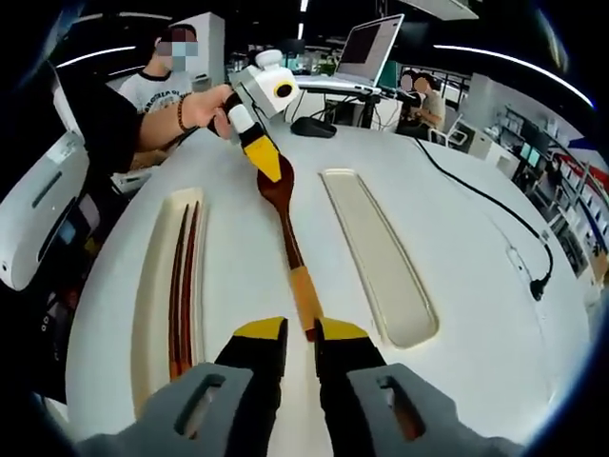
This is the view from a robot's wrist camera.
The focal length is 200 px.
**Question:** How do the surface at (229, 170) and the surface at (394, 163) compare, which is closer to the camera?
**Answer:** the surface at (229, 170)

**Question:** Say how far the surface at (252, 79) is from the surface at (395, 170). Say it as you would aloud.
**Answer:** twenty-seven centimetres

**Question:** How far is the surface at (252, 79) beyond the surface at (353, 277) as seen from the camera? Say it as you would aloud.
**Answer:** three centimetres

